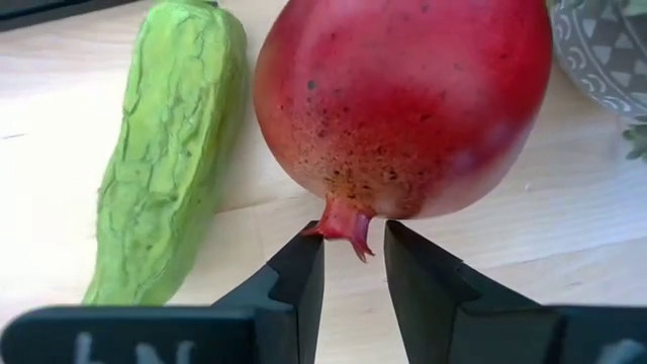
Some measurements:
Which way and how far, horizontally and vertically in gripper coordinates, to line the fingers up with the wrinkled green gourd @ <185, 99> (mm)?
58mm to the left / 42mm up

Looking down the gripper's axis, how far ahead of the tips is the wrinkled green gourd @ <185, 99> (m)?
0.020m

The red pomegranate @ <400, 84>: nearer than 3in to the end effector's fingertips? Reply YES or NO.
YES

